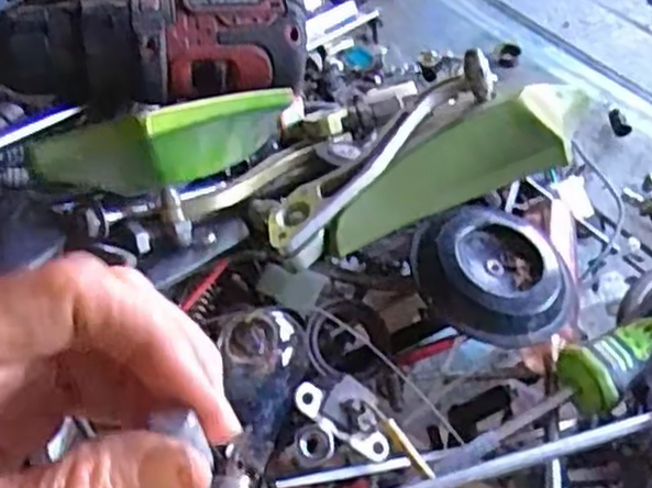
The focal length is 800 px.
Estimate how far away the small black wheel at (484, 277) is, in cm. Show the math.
Opposite edges: (415, 280), (573, 280)
Physical size ≈ 6.4 cm
Apparent size = 573 - 415 = 158 px
Depth = focal length × physical size / apparent size = 800 × 6.4 / 158 = 32.4 cm
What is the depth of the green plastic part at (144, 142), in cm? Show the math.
Opposite edges: (27, 154), (293, 101)
Physical size ≈ 10.8 cm
Apparent size = √((293 - 27)² + (154 - 101)²) = 271 px
Depth = focal length × physical size / apparent size = 800 × 10.8 / 271 = 31.9 cm
